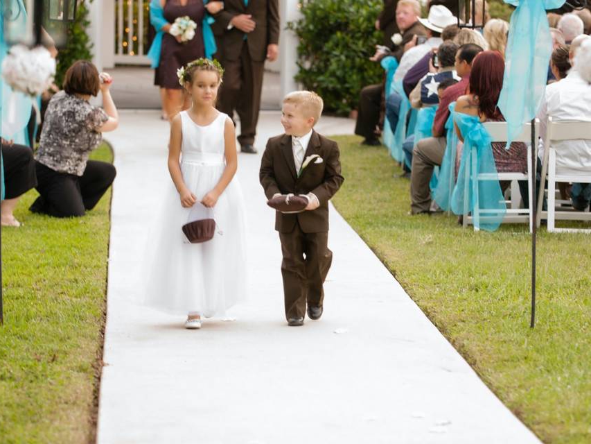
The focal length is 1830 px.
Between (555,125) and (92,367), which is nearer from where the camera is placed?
(92,367)

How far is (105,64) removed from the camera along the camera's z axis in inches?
1594

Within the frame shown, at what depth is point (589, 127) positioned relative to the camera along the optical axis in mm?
14470

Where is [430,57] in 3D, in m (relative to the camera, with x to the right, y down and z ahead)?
(1.38, -1.68, 18.68)

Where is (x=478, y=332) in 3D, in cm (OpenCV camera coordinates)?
(98, 59, 975)

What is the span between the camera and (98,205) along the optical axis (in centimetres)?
1691

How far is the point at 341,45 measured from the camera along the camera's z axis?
27583 millimetres

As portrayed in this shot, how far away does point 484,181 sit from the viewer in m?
14.8

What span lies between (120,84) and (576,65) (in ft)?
91.2

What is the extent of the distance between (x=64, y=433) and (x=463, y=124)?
26.1ft

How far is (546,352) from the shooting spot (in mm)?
9084

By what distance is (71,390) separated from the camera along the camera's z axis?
8.08m

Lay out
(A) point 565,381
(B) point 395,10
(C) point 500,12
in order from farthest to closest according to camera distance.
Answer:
(C) point 500,12
(B) point 395,10
(A) point 565,381

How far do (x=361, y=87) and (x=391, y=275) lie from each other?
15804 millimetres

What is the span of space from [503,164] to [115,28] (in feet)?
88.9

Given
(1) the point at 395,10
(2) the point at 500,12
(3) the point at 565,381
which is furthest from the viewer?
(2) the point at 500,12

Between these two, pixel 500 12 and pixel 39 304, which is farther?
pixel 500 12

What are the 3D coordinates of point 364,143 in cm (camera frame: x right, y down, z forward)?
(91, -104, 2416)

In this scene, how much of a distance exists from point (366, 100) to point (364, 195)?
566 centimetres

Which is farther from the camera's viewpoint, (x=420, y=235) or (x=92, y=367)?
(x=420, y=235)

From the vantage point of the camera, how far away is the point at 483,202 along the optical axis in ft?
48.7

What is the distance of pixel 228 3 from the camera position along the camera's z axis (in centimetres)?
2217

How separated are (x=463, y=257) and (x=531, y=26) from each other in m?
3.83
